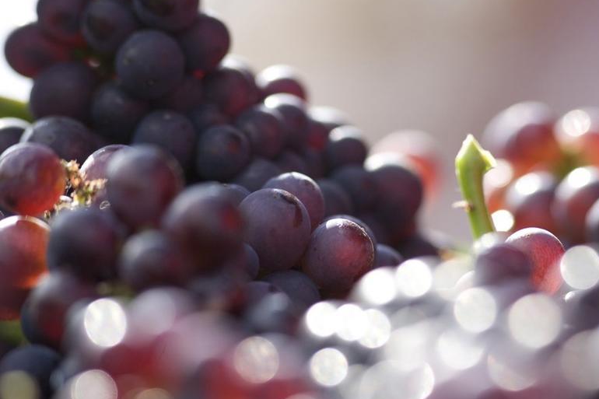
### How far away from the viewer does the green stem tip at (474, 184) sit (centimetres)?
Approximately 28.9 centimetres.

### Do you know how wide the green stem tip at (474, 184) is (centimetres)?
It measures about 0.5 centimetres.

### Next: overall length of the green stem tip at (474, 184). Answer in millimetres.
Roughly 22 millimetres.

